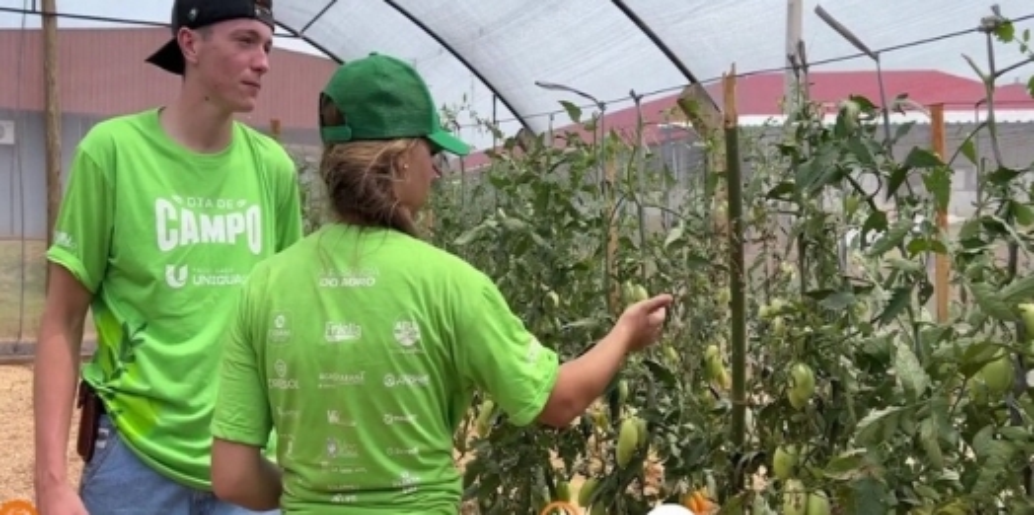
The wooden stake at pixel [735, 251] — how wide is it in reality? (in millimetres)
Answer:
Roughly 26 mm
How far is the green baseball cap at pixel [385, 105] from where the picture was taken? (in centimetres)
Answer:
Roughly 308.4 cm
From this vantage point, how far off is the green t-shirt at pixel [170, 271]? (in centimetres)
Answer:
Roughly 340.7 cm
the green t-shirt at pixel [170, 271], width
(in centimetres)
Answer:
Roughly 46.3 cm
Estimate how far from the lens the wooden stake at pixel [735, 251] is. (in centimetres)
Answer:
Roughly 394.2 cm
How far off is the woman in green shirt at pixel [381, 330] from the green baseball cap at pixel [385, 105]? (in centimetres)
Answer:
Roughly 38.3 cm
